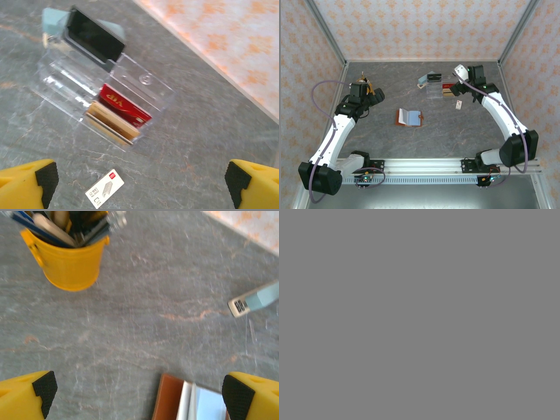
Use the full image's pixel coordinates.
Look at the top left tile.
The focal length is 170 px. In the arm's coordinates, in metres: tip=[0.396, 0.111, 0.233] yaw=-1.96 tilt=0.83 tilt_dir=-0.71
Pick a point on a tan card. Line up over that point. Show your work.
Tan card: at (111, 124)
Going straight down, the gripper lands at: (99, 161)
Offset right in the image ≈ 0.010 m
Offset up in the image ≈ 0.056 m
Image right, in the arm's axes = (cos(yaw), sin(yaw)) = (cos(-1.96), sin(-1.96)) = (-0.379, -0.925)
Image up, in the arm's axes = (-sin(yaw), cos(yaw)) = (0.925, -0.379)
Move = offset right · image right + offset up · image up = 0.010 · (-0.379, -0.925) + 0.056 · (0.925, -0.379) = (0.048, -0.030) m
New position = tip + move = (0.396, 0.111) + (0.048, -0.030) = (0.444, 0.081) m
Distance to move = √(0.048² + (-0.030)²) = 0.057 m
Lined up before moving (within 0.02 m)? 0.057 ≥ 0.02, so no
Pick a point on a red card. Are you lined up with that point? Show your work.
Red card: at (124, 104)
Going straight down, the gripper lands at: (99, 161)
Offset right in the image ≈ 0.026 m
Offset up in the image ≈ 0.085 m
Image right, in the arm's axes = (cos(yaw), sin(yaw)) = (cos(-1.96), sin(-1.96)) = (-0.379, -0.925)
Image up, in the arm's axes = (-sin(yaw), cos(yaw)) = (0.925, -0.379)
Move = offset right · image right + offset up · image up = 0.026 · (-0.379, -0.925) + 0.085 · (0.925, -0.379) = (0.069, -0.056) m
New position = tip + move = (0.396, 0.111) + (0.069, -0.056) = (0.465, 0.055) m
Distance to move = √(0.069² + (-0.056)²) = 0.089 m
Lined up (within 0.02 m)? 0.089 ≥ 0.02, so no
